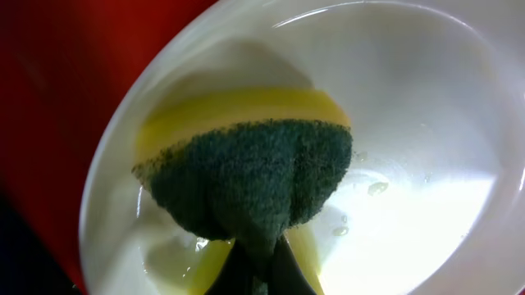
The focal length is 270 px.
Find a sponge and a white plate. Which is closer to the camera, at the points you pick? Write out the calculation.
Sponge: pixel (244, 151), depth ~ 7.0 cm
White plate: pixel (414, 61), depth ~ 9.1 cm
Compare the depths: 7.0 < 9.1
Closer: sponge
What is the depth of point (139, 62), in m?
0.08
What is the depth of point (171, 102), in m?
0.08
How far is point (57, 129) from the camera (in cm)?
7.8
